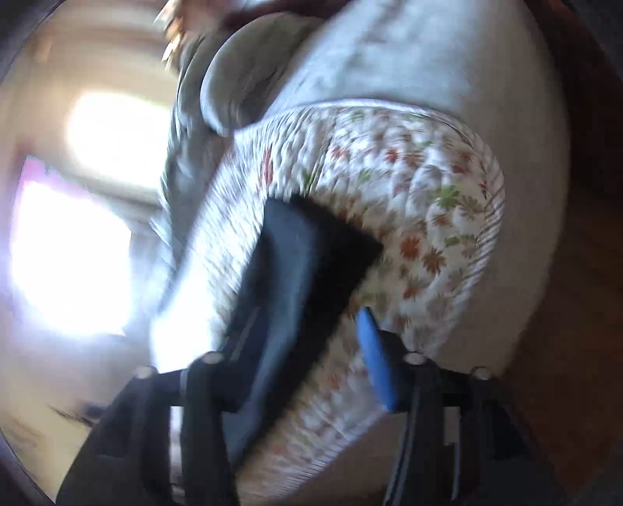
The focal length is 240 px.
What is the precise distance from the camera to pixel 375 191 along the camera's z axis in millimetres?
165

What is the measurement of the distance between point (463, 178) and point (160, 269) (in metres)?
2.468

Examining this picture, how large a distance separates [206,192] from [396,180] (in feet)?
2.426

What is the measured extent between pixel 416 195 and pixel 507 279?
0.077 m

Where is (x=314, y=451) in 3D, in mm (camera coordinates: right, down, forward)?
(1, 177, 162)

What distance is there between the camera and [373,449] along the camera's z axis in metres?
0.133

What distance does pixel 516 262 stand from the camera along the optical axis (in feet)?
0.324

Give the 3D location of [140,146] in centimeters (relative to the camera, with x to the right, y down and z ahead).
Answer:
(-152.1, -95.8, 155.0)

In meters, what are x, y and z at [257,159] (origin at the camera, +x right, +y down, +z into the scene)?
(-0.099, -0.172, 0.400)

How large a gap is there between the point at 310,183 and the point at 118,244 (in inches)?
98.53

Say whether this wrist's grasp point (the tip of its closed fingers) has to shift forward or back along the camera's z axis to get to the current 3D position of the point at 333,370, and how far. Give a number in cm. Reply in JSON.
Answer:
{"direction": "forward", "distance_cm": 3.8}

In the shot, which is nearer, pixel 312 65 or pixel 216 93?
pixel 312 65

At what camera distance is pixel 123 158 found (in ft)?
4.849

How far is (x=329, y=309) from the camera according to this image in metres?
0.172

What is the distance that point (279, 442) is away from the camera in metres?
0.191

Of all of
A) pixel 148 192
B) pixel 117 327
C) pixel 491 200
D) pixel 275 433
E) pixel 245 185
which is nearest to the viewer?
pixel 491 200

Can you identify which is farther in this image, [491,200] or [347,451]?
[347,451]

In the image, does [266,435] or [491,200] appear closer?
[491,200]

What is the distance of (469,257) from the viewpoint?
113 millimetres

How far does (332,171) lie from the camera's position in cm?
20.8

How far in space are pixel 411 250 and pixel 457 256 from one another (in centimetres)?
2.9

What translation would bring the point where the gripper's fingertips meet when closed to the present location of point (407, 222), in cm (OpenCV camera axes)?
(5.9, -5.7, 1.2)

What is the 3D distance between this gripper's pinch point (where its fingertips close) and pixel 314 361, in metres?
0.072

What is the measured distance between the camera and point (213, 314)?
0.430 m

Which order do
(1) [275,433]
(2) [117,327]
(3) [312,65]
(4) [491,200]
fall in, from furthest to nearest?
(2) [117,327] > (3) [312,65] > (1) [275,433] > (4) [491,200]

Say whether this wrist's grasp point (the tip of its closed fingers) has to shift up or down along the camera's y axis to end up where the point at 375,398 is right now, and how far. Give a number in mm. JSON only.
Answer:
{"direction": "down", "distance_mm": 62}

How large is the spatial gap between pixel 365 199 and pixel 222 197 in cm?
52.7
